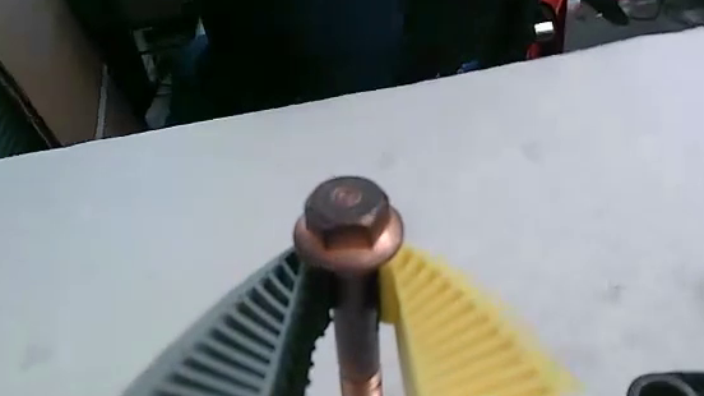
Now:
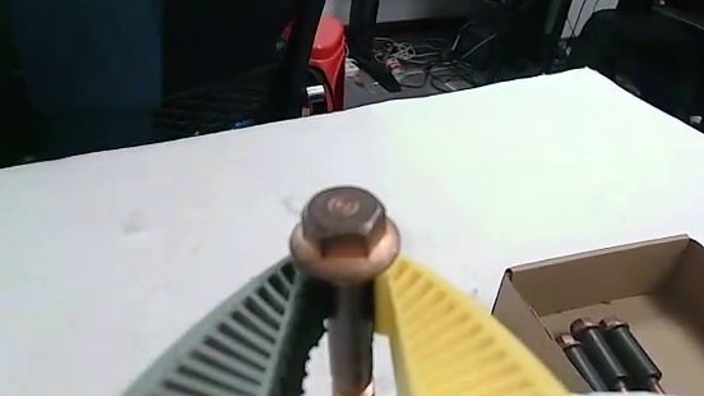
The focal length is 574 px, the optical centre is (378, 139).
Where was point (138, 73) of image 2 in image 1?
[378, 19]
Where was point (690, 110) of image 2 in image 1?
out of view
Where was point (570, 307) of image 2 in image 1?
out of view
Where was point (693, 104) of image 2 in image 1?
out of view
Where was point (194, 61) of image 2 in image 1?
[426, 5]
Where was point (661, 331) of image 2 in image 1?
out of view
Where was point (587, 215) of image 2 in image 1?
out of view
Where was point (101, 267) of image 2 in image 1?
hidden
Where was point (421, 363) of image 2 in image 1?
on the gripper
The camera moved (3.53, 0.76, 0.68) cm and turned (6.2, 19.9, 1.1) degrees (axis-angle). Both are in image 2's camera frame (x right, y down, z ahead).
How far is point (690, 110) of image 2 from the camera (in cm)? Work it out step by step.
Same point in image 1: out of view, so can't triangulate
Depth by eye ≈ 156.3 cm
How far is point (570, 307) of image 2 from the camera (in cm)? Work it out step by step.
Same point in image 1: out of view, so can't triangulate
Depth by eye ≈ 48.8 cm
